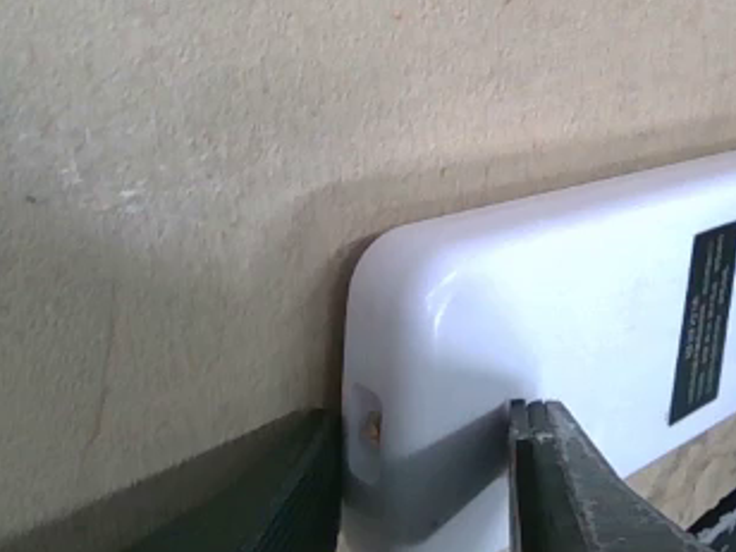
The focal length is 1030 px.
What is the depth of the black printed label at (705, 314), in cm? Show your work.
Real size ≈ 3.5 cm
Edge pixels: (693, 410), (717, 228)
Size in the image = √((717 - 693)² + (410 - 228)²) = 184 px
Distance from the camera = focal length · real size / size in the image = 1030 · 3.5 / 184 = 19.6 cm
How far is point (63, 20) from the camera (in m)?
0.107
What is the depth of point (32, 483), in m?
0.119
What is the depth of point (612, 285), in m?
0.162
